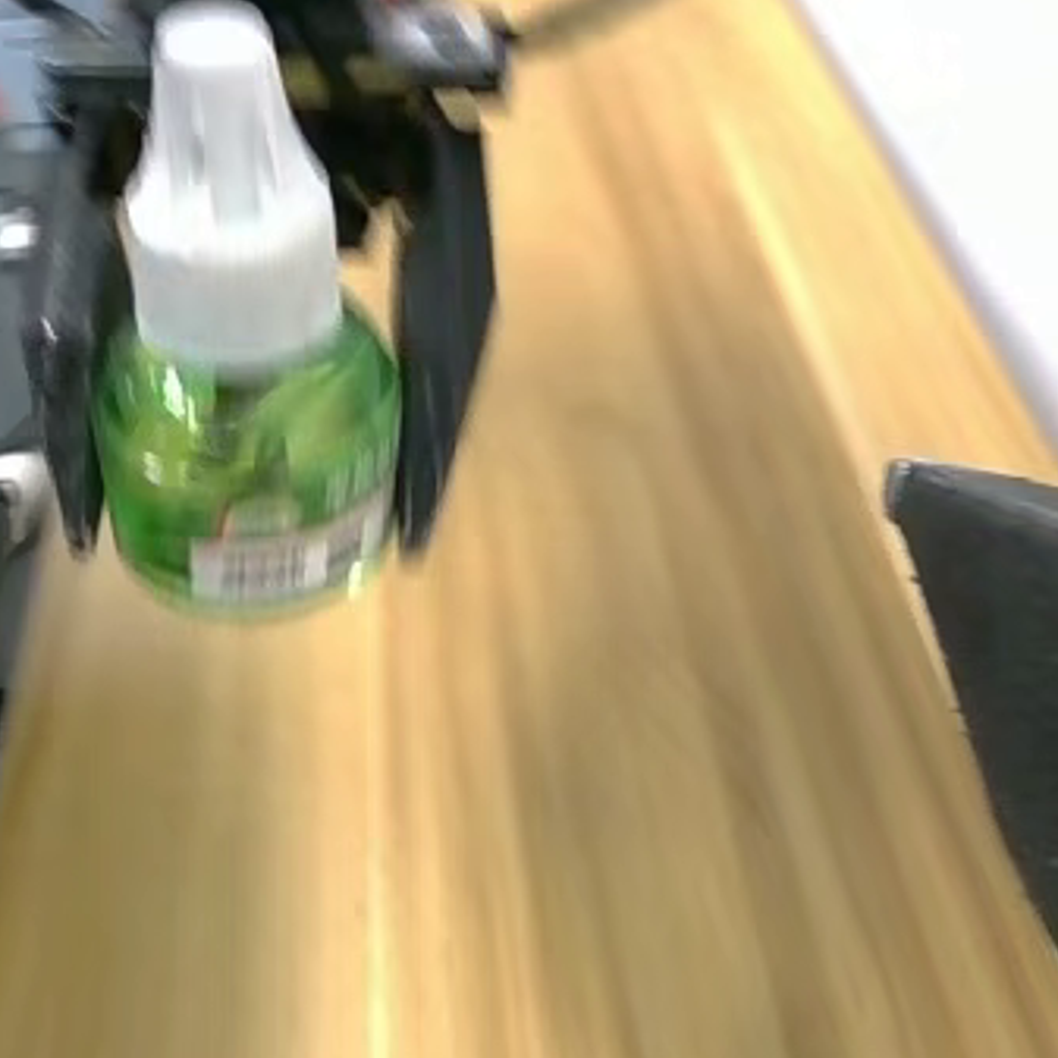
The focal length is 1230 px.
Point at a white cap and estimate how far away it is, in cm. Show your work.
Pixel: (233, 246)
Endpoints: (219, 2), (238, 369)
Size in pixels = √((238 − 219)² + (369 − 2)²) = 367 px
Physical size ≈ 4.3 cm
Depth = focal length × physical size ÷ size in pixels = 1230 × 4.3 ÷ 367 = 14.4 cm
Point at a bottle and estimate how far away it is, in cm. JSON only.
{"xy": [246, 384], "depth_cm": 15.0}
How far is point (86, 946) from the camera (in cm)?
28.2
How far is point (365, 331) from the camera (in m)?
0.16
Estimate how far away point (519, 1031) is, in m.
0.25
